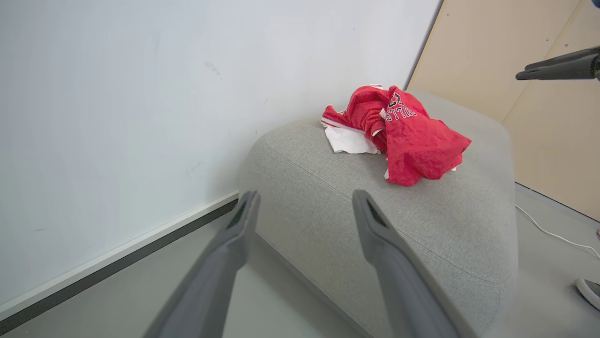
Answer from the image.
Q1. distance camera the surface at (131, 259)
Measure in centimeters.
A1. 55.0 cm

Q2. How far do you reckon the sofa at (446, 225) is from the surface at (131, 259) in centimeters?
A2. 69.0 cm

Q3. Which is nearer in depth, the sofa at (446, 225) or the surface at (305, 175)?
A3. the sofa at (446, 225)

Q4. How far apart, point to point, are the surface at (305, 175) and the surface at (285, 200) in centimeters?
A4. 6.7 cm

